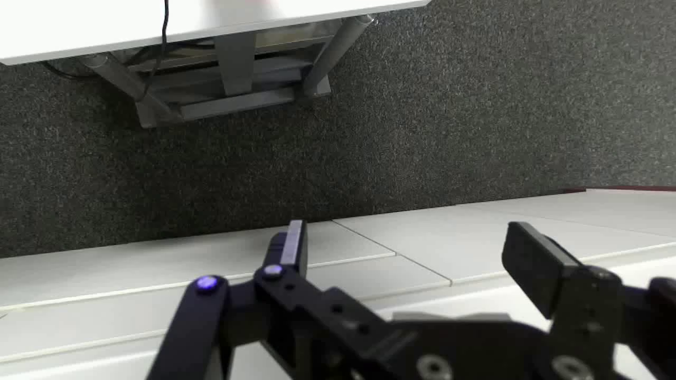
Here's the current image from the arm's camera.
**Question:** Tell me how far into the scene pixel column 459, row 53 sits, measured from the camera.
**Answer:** 94 cm

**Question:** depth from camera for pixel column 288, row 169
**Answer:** 90 cm

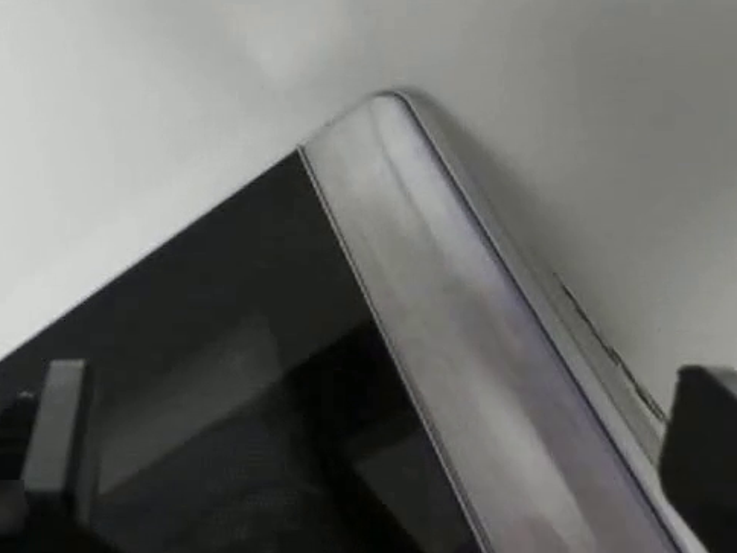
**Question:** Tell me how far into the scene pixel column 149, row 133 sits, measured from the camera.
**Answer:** 35 cm

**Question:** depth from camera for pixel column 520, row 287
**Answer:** 31 cm

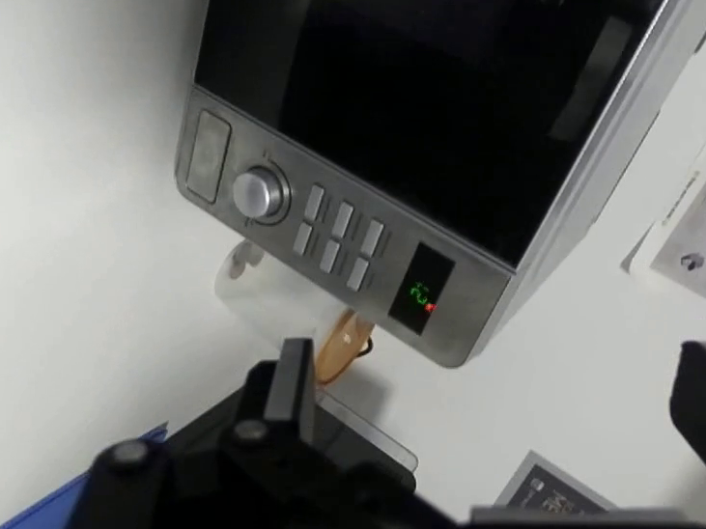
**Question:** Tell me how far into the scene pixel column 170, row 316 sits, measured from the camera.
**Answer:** 58 cm

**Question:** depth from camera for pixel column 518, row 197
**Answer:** 33 cm

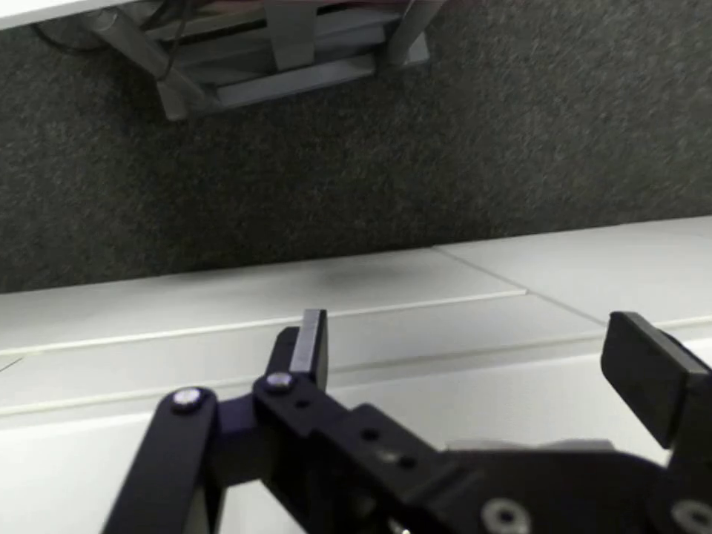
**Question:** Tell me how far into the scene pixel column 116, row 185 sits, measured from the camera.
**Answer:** 92 cm

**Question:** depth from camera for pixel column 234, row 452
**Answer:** 11 cm

